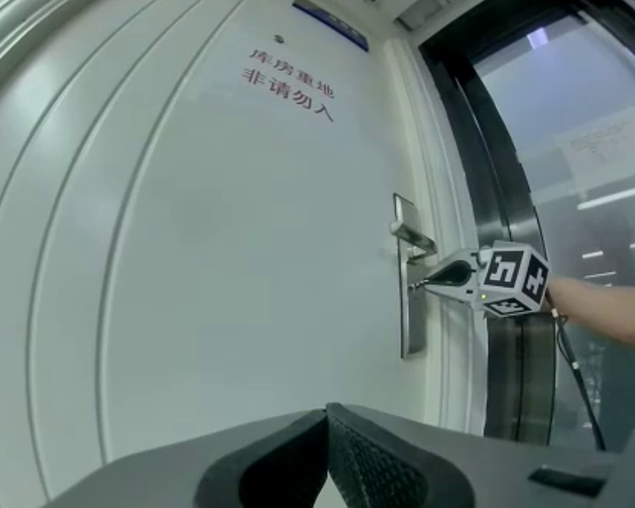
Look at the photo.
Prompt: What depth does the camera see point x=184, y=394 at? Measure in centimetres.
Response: 19.0

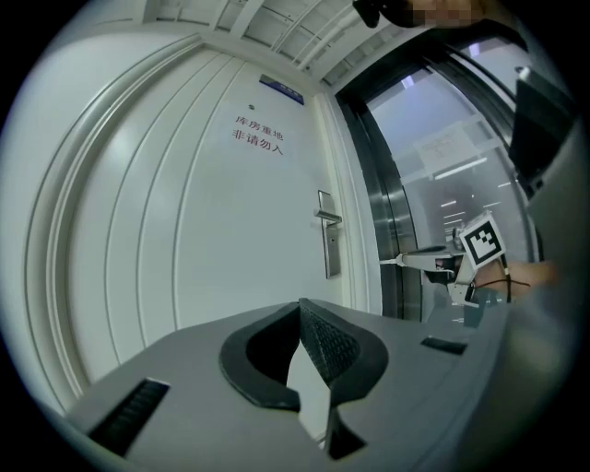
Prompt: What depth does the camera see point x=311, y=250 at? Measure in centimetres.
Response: 44.9

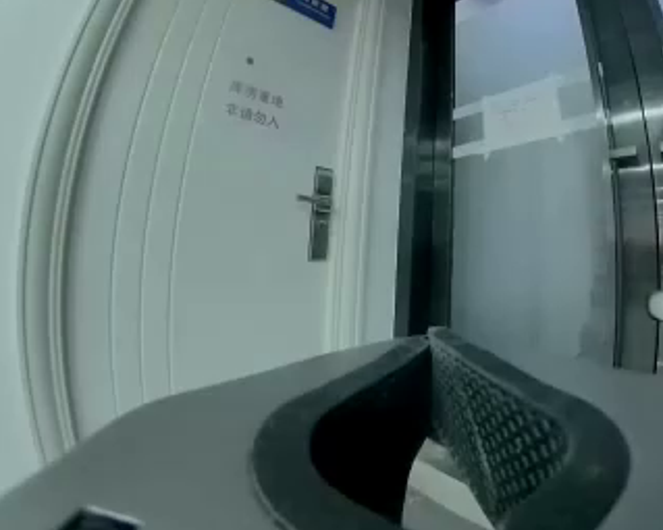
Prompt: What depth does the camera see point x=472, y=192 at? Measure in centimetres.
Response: 114.8

